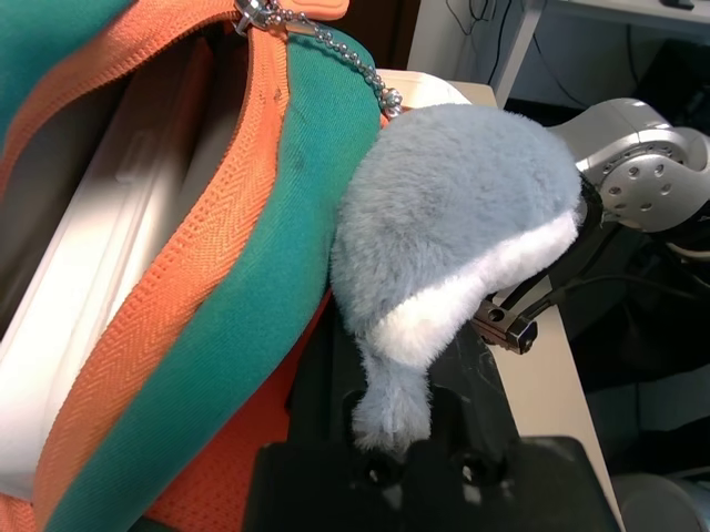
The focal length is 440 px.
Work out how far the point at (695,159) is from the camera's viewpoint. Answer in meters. Approx. 0.224 m
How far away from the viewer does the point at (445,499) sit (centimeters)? Approx. 5.8 cm
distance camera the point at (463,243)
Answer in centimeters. Approx. 8.3 cm
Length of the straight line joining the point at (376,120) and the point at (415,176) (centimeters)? Approx. 3.7 cm
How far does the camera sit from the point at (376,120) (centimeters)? Approx. 11.7 cm
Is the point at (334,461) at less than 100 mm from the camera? Yes
